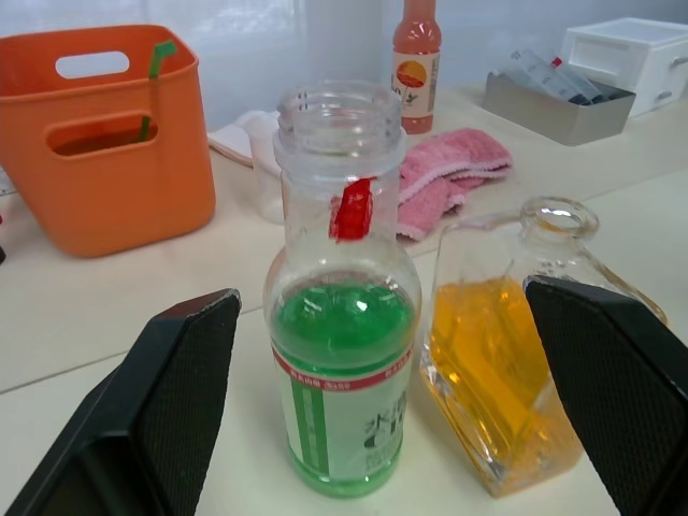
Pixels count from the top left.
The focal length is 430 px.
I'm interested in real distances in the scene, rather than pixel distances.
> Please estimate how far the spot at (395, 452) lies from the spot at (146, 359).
Around 6.8 inches
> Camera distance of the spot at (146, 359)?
Around 2.6 inches
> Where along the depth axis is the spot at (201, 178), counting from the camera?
Around 15.2 inches
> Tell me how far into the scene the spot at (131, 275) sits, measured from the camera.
Around 14.3 inches
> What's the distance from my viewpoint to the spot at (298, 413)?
Around 7.3 inches
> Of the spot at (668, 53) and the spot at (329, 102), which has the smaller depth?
The spot at (329, 102)
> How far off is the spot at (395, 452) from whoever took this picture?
Around 8.2 inches
